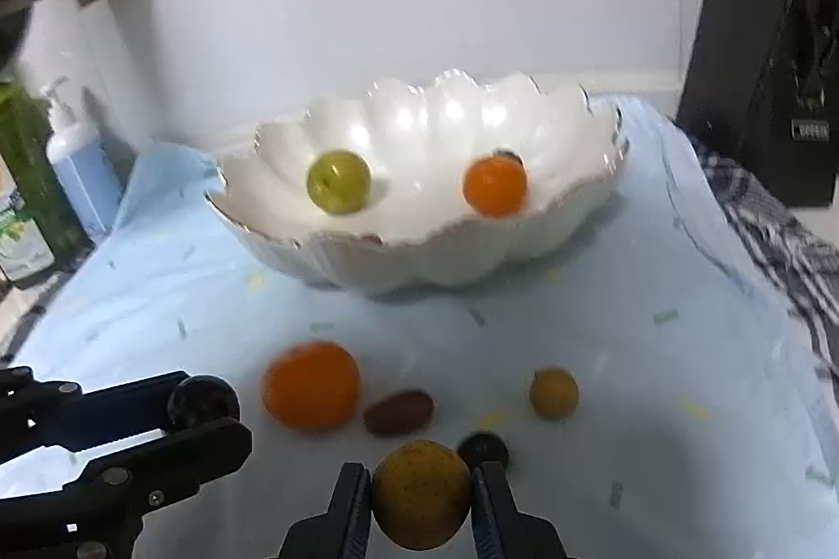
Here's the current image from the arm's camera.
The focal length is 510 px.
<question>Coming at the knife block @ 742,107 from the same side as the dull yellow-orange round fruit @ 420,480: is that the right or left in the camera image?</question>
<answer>Left.</answer>
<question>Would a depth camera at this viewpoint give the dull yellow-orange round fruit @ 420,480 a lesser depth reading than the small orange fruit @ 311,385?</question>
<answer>Yes.</answer>
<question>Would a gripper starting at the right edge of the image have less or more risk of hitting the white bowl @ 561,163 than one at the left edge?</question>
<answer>More.</answer>
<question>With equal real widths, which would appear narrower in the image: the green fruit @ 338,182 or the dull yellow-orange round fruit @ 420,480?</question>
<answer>The green fruit.</answer>
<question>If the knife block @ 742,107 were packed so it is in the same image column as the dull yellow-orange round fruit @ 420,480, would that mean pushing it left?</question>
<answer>Yes.</answer>
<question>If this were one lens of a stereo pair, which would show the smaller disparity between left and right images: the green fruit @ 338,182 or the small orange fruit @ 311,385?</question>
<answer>The green fruit.</answer>
